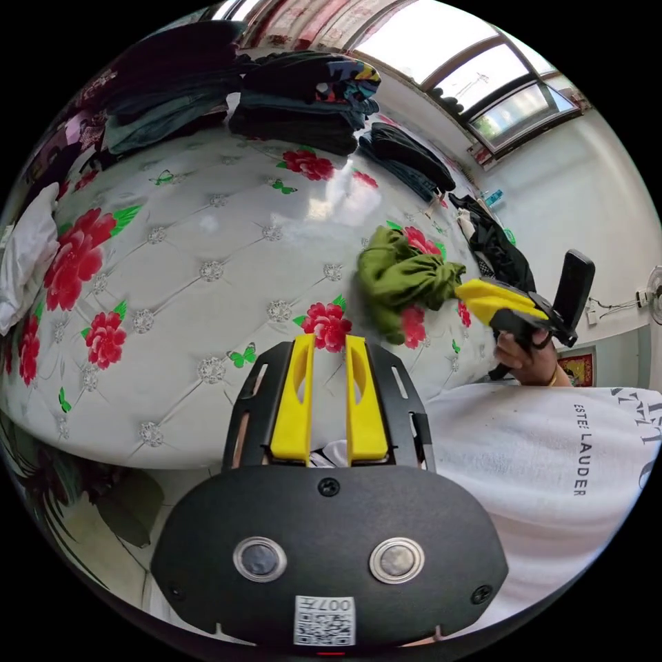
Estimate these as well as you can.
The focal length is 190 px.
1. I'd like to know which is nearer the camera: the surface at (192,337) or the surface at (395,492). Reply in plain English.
Should be the surface at (395,492).
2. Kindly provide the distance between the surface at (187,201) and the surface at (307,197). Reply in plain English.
Looks like 9 inches.
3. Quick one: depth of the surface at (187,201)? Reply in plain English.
Maybe 9 inches.
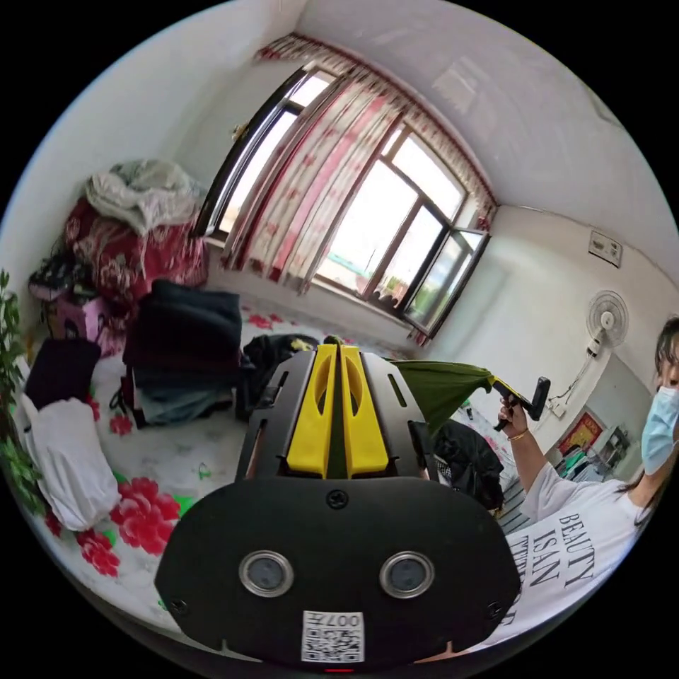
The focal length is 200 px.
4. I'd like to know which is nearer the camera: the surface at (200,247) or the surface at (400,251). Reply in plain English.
Should be the surface at (200,247).
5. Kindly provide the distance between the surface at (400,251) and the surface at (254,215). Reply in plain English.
Looks like 66 inches.
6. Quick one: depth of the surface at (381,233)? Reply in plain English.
Maybe 78 inches.
